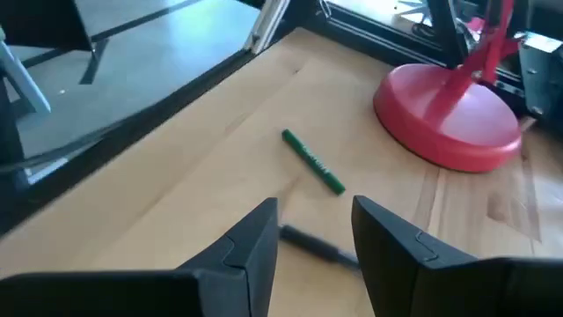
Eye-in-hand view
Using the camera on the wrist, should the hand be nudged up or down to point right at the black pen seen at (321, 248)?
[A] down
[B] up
A
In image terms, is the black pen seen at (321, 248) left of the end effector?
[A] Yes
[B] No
B
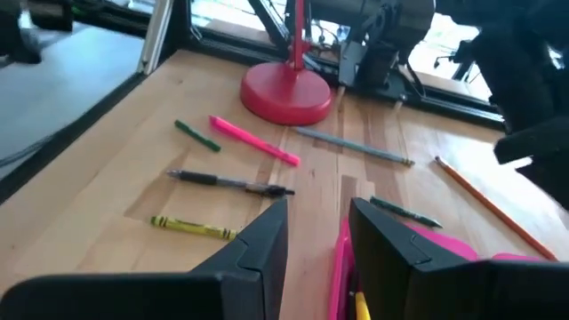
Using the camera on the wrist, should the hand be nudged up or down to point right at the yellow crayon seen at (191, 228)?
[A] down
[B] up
A
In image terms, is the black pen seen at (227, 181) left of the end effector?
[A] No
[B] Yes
B
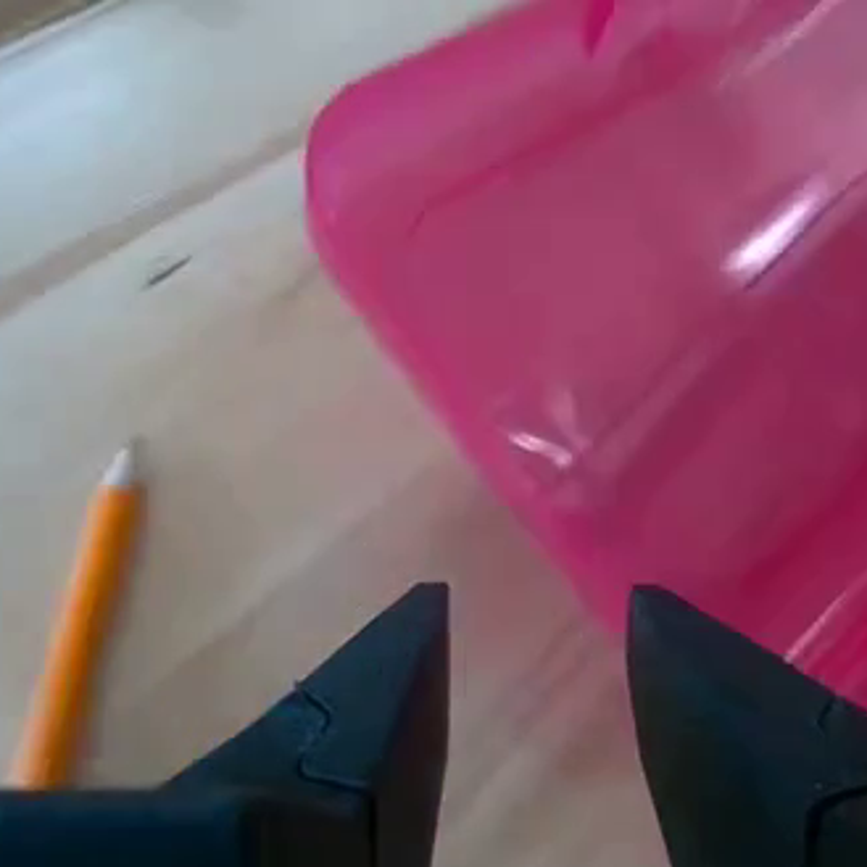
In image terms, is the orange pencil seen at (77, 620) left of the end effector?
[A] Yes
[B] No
A
